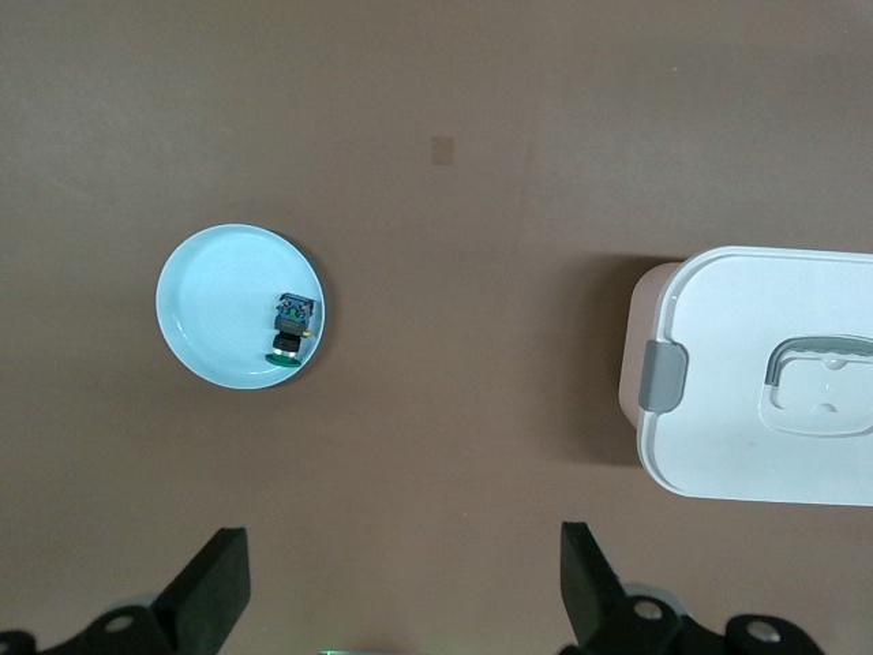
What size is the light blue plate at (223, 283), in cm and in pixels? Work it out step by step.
Real size ≈ 18.5 cm
Edge pixels: (156, 306), (323, 306)
Apparent size = 323 - 156 = 167 px
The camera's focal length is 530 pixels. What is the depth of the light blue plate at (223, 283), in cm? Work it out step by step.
Depth = focal length × real size / apparent size = 530 × 18.5 / 167 = 58.7 cm
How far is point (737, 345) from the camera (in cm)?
47.3
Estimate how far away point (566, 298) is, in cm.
61.1
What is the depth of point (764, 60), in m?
0.57
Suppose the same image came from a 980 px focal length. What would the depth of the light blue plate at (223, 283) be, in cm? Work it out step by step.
Depth = focal length × real size / apparent size = 980 × 18.5 / 167 = 108.6 cm
